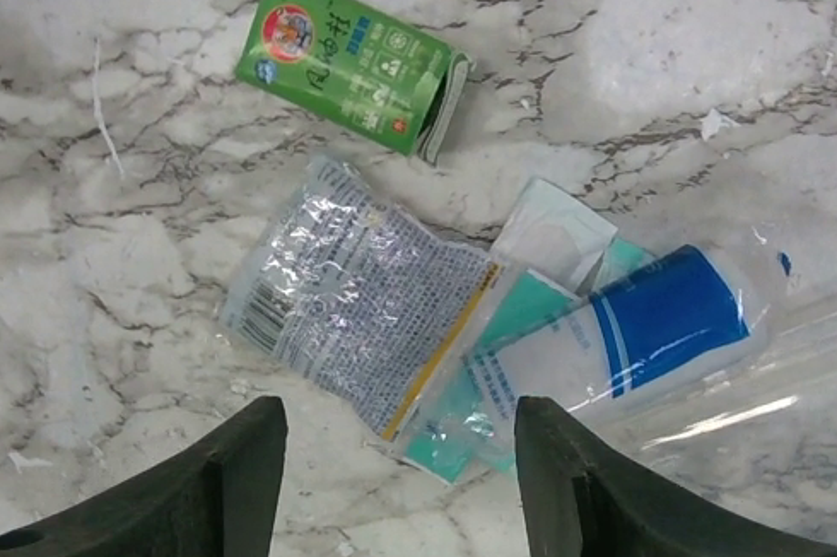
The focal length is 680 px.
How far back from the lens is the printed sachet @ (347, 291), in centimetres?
The camera is 21.1 centimetres from the printed sachet @ (347, 291).
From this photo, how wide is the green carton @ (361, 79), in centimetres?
Around 3.2 centimetres, I'd say.
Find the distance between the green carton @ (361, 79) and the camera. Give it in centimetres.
The camera is 18.6 centimetres from the green carton @ (361, 79).
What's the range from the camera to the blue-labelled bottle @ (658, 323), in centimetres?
It's about 18.2 centimetres away.
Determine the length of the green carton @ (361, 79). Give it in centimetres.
6.1 centimetres or so.
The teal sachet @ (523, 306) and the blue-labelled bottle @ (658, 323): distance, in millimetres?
Somewhere around 43 millimetres.
